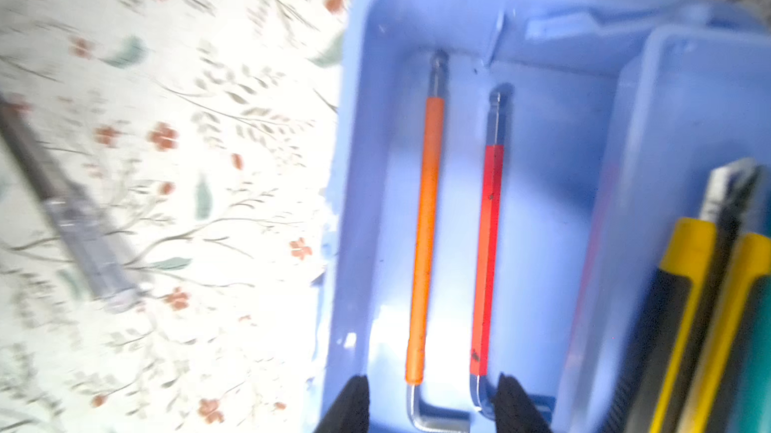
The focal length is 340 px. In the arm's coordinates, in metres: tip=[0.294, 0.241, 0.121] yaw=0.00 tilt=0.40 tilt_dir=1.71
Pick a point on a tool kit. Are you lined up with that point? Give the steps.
Tool kit: at (522, 131)
Where the gripper would land: (441, 279)
Gap right in the picture: about 0.047 m
Gap up in the picture: about 0.081 m
Picture right, in the arm's axes = (cos(yaw), sin(yaw)) = (cos(0.00), sin(0.00)) = (1.000, 0.000)
Picture up, in the arm's axes = (-sin(yaw), cos(yaw)) = (0.000, 1.000)
Move = gap right * picture right + gap up * picture up = 0.047 * (1.000, 0.000) + 0.081 * (0.000, 1.000) = (0.047, 0.081) m
Target = tip + move = (0.294, 0.241) + (0.047, 0.081) = (0.341, 0.322) m
Length of the move = sqrt(0.047^2 + 0.081^2) = 0.094 m
Lined up (within 0.02 m)? 0.094 >= 0.02, so no
